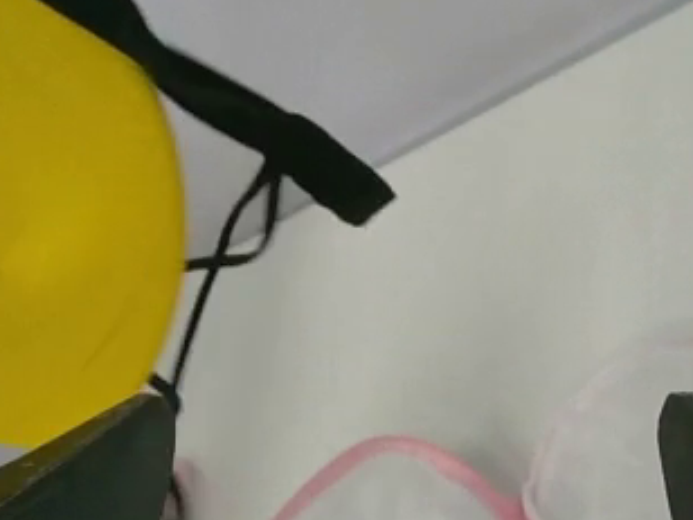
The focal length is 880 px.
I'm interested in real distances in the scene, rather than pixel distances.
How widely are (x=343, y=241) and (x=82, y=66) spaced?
548 millimetres

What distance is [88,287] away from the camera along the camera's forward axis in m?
0.249

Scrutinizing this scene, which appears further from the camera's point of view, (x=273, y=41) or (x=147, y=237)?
(x=273, y=41)

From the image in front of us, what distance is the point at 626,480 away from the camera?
1.450 ft

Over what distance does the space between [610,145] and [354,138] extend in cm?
28.9

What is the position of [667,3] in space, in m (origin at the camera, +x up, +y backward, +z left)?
(0.186, -0.623, -0.232)

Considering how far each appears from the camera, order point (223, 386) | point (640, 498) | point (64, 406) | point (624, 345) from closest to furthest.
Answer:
point (64, 406) < point (640, 498) < point (624, 345) < point (223, 386)

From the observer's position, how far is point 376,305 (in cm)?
70.1

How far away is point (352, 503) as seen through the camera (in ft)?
1.755

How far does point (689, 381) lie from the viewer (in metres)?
0.446

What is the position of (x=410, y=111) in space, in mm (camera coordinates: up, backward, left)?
(129, -771, -57)

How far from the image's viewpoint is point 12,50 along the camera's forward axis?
24.1 centimetres

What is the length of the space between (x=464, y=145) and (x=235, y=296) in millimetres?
302

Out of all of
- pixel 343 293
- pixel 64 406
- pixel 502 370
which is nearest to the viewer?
pixel 64 406

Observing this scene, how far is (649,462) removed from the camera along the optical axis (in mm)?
439

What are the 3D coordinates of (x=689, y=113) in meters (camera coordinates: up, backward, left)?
(0.093, -0.543, -0.218)

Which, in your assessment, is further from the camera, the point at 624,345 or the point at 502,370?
the point at 502,370

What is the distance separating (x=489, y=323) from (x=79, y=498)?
49.5 centimetres

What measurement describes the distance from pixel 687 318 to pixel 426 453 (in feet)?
0.556

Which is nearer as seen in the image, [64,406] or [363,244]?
[64,406]

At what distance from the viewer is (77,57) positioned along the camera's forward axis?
242 mm

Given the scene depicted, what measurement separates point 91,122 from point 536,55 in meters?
0.517

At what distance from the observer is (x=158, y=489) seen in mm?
144
